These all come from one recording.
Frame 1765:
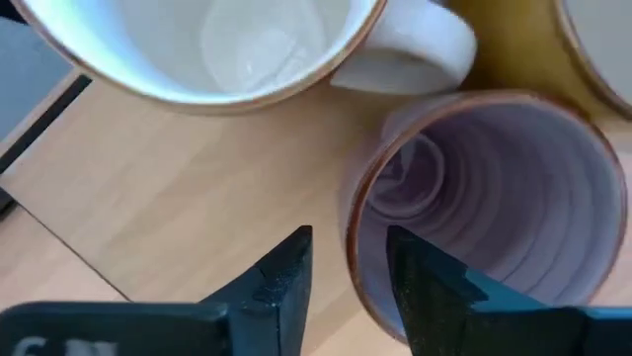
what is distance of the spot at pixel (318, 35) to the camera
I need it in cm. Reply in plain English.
Seen from the camera, the spot at pixel (318, 35) lies at a depth of 18.5 centimetres.
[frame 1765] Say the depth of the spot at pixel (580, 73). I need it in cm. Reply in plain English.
The spot at pixel (580, 73) lies at roughly 7.7 centimetres from the camera.
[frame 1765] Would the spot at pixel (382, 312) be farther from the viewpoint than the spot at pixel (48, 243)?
no
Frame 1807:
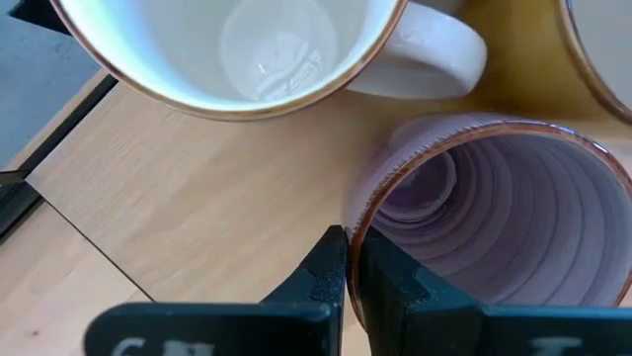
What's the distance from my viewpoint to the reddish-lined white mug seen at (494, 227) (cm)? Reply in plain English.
The reddish-lined white mug seen at (494, 227) is at a depth of 15.3 centimetres.
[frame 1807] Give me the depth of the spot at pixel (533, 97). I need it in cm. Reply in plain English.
The spot at pixel (533, 97) appears at a camera distance of 10.1 centimetres.
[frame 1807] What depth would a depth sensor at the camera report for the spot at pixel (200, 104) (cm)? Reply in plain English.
The distance between the lens and the spot at pixel (200, 104) is 7.9 centimetres.
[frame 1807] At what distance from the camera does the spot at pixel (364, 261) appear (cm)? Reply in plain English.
Measured from the camera, the spot at pixel (364, 261) is 8.6 centimetres away.
